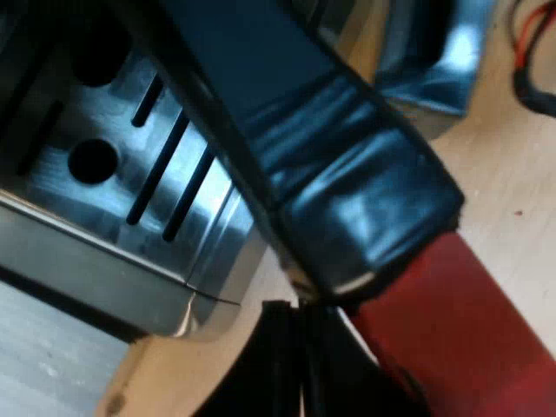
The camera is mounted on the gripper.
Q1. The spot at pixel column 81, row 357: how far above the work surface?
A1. 0.051 m.

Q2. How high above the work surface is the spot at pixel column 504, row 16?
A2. 0.000 m.

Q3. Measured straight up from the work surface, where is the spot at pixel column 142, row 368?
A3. 0.000 m.

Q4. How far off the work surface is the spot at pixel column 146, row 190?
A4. 0.054 m.

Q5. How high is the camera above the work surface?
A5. 0.265 m.

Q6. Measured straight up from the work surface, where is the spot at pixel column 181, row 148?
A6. 0.055 m.

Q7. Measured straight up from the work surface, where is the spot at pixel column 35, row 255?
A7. 0.054 m.

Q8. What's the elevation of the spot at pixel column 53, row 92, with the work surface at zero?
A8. 0.055 m.

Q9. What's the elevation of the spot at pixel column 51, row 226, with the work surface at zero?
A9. 0.056 m.

